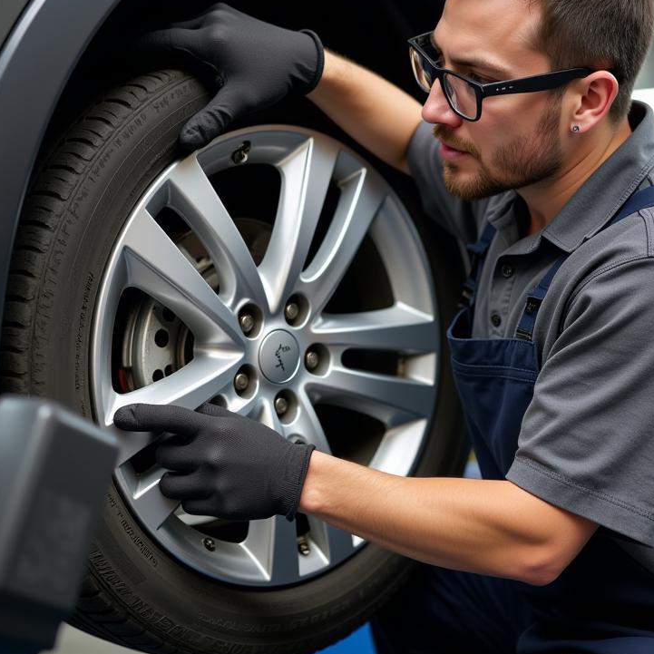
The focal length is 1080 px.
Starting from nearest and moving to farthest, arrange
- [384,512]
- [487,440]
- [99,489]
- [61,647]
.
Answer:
[99,489]
[384,512]
[487,440]
[61,647]

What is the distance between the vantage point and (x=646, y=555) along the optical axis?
1.34m

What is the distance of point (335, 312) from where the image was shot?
172 centimetres

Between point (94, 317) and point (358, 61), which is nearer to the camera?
point (94, 317)

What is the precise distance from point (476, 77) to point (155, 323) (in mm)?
516

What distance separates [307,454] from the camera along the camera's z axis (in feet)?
4.17

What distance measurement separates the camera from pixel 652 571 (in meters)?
1.35

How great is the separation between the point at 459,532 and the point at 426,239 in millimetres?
564

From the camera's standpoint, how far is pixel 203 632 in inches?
52.5

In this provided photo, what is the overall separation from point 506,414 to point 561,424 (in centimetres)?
18

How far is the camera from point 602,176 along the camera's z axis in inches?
56.5

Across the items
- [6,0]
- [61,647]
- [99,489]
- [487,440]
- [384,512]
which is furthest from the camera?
[61,647]

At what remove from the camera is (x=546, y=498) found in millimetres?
1243

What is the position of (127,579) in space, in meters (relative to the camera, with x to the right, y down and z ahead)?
(-0.23, 0.29, 1.23)

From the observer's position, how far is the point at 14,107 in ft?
3.41

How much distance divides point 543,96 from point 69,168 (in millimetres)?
611

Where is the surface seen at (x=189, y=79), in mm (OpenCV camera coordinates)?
(-168, -302, 1301)

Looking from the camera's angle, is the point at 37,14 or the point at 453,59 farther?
the point at 453,59

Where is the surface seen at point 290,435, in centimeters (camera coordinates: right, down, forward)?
(-5, 14, 143)

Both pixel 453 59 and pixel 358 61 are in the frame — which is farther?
pixel 358 61

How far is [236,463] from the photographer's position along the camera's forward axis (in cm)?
122

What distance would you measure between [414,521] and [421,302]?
1.52 feet

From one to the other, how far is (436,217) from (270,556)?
23.3 inches
